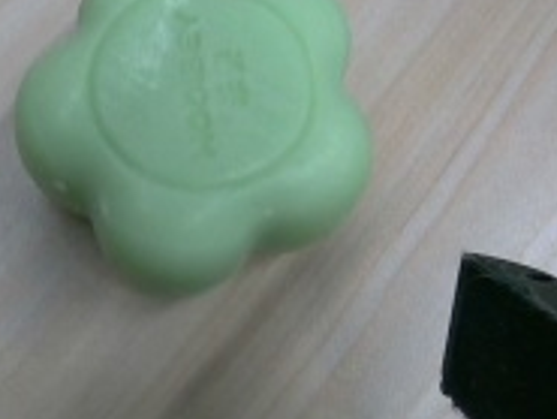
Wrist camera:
Prompt: What distance separates the green flower-shaped soap bar located at <197, 113> from the spot at <477, 381>? Give it in centimeters.
Response: 5.9

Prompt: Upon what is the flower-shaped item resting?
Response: It is resting on a surface with a light wood-grain pattern.

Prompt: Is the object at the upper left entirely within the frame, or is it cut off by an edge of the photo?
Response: Cut off by the top edge.

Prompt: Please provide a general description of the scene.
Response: A pale green, flower-shaped item resembling a bar of soap, with faint lettering pressed into its round centre, lies on a light wood-grain surface. A dark object, probably part of the gripper, enters the frame at the lower right. The image is somewhat blurred, and the remainder of the surface appears clear.

